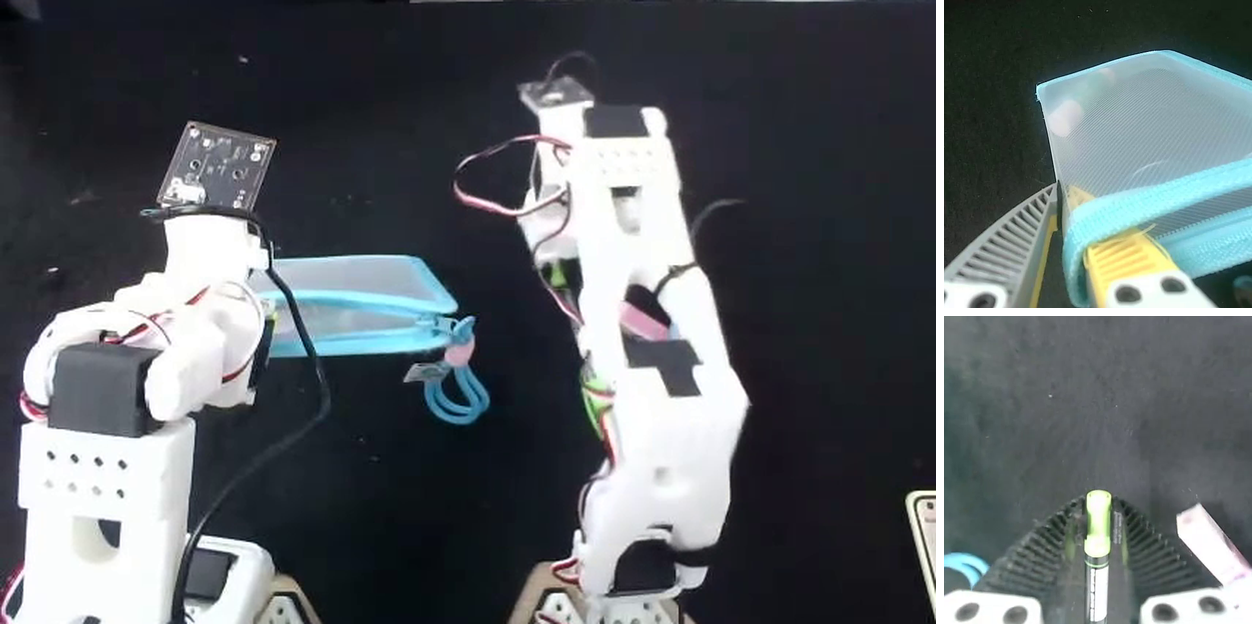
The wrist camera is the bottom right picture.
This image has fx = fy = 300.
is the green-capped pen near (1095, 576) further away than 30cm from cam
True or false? False
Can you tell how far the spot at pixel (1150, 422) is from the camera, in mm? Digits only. 143
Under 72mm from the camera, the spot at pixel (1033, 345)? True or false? False
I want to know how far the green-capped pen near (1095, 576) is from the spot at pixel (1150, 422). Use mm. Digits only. 76
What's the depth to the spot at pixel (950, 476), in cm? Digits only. 17.2
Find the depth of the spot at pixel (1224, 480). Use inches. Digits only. 6.1
